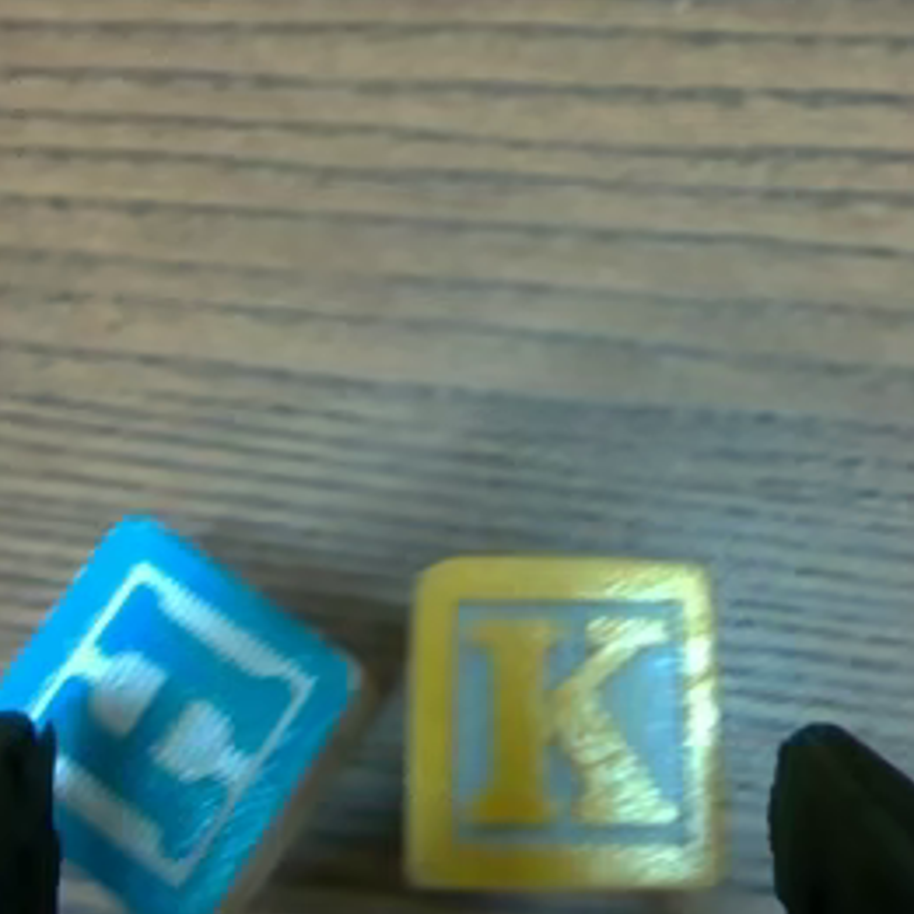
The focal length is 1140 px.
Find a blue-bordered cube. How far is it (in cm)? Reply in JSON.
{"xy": [197, 698], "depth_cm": 11.1}
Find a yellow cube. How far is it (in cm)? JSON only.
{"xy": [565, 768], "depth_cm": 10.9}
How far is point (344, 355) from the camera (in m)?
0.155
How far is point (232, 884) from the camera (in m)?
0.105
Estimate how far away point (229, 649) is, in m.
0.113
